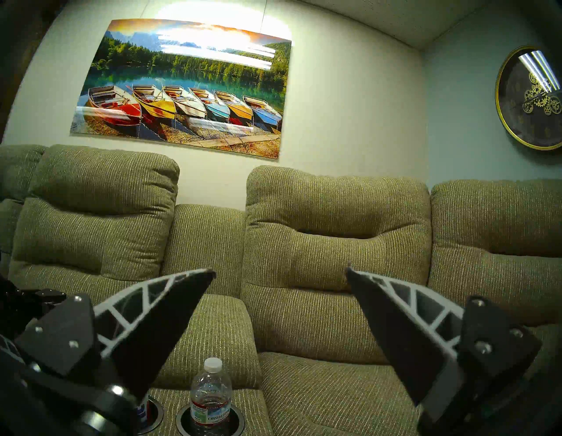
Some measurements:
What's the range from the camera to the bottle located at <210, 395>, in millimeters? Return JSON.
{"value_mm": 260}
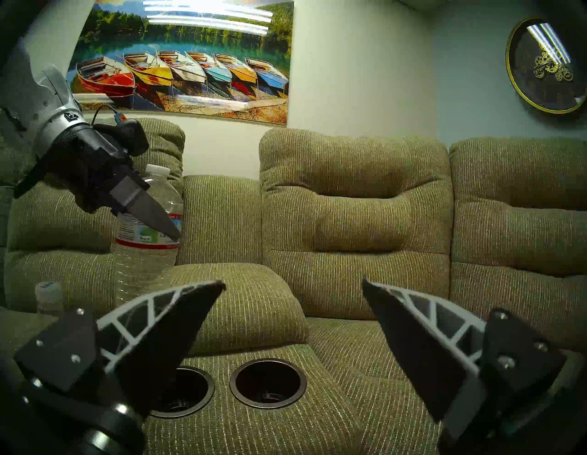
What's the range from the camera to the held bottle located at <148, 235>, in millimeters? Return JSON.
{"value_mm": 224}
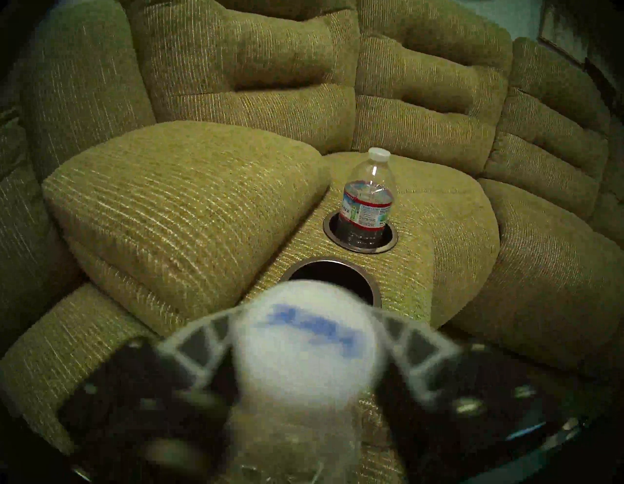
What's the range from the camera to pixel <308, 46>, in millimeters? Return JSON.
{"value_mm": 591}
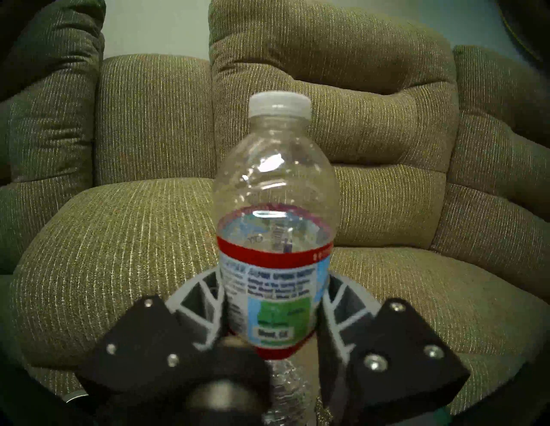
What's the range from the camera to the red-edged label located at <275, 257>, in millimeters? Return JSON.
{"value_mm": 69}
